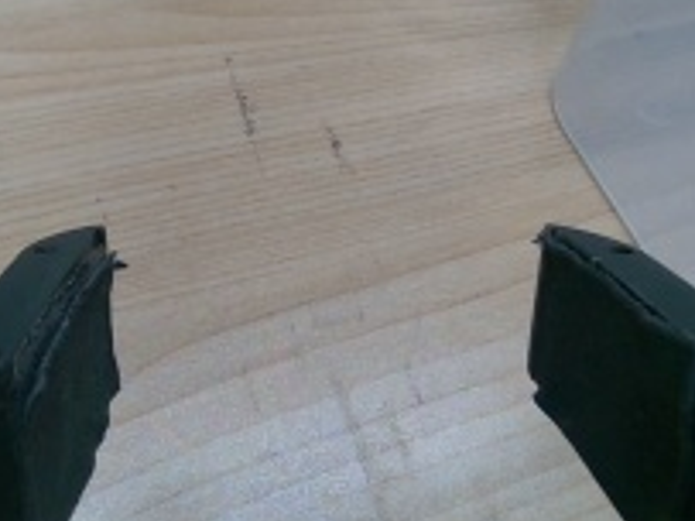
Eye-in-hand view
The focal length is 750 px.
Measured from the camera, point 248,49 is 22.9 cm away.
The segment joining point 248,49 and point 207,5 has a length of 2.6 cm.
Along the camera's viewing axis, point 104,114 is 21.2 cm out.
The direct distance between point 121,179 and point 104,114 works out to 2.4 cm.
The camera is separated from point 450,121 by 20.8 cm.
